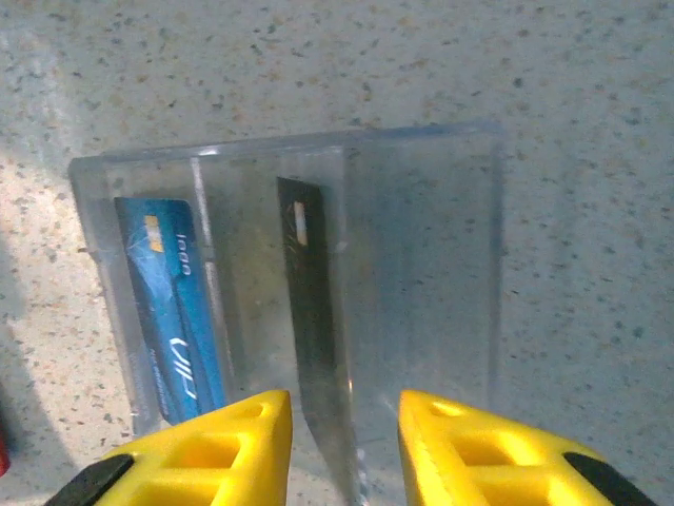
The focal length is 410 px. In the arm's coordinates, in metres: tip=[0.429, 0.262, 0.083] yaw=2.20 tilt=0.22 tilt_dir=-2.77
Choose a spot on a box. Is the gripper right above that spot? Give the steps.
Box: pixel (408, 197)
Spot straight below the gripper: (333, 307)
Offset right in the image ≈ 0.027 m
Offset up in the image ≈ 0.041 m
Image right, in the arm's axes = (cos(yaw), sin(yaw)) = (cos(2.20), sin(2.20)) = (-0.589, 0.808)
Image up, in the arm's axes = (-sin(yaw), cos(yaw)) = (-0.808, -0.589)
Move = offset right · image right + offset up · image up = 0.027 · (-0.589, 0.808) + 0.041 · (-0.808, -0.589) = (-0.049, -0.002) m
Goal = tip + move = (0.429, 0.262) + (-0.049, -0.002) = (0.380, 0.260) m
Distance to move = √((-0.049)² + (-0.002)²) = 0.049 m
Lined up (within 0.02 m)? 0.049 ≥ 0.02, so no
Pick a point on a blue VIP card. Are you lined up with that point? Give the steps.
Blue VIP card: pixel (158, 226)
Spot straight below the gripper: (333, 307)
Offset right in the image ≈ -0.051 m
Offset up in the image ≈ 0.037 m
Image right, in the arm's axes = (cos(yaw), sin(yaw)) = (cos(2.20), sin(2.20)) = (-0.589, 0.808)
Image up, in the arm's axes = (-sin(yaw), cos(yaw)) = (-0.808, -0.589)
Move = offset right · image right + offset up · image up = -0.051 · (-0.589, 0.808) + 0.037 · (-0.808, -0.589) = (0.000, -0.063) m
Goal = tip + move = (0.429, 0.262) + (0.000, -0.063) = (0.429, 0.199) m
Distance to move = √(0.000² + (-0.063)²) = 0.063 m
Lined up (within 0.02 m)? 0.063 ≥ 0.02, so no
